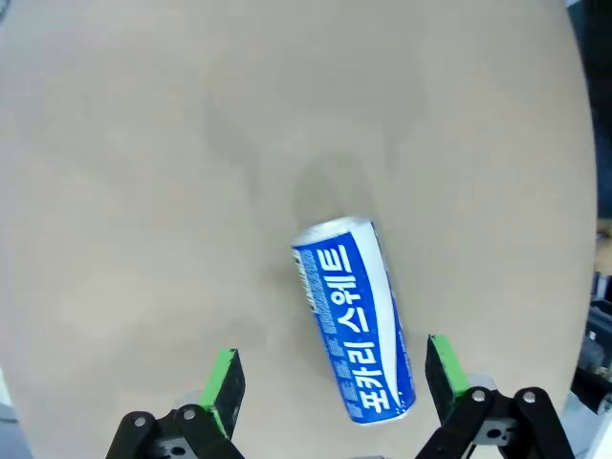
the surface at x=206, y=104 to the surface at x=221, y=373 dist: 18.5 cm.
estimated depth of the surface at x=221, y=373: 10.9 cm.
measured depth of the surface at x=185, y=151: 22.9 cm.
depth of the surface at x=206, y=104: 22.5 cm.
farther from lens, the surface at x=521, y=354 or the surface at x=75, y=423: The surface at x=75, y=423.
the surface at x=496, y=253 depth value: 22.3 cm.
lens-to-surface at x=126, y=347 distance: 25.0 cm.
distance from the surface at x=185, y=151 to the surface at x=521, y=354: 30.5 cm.
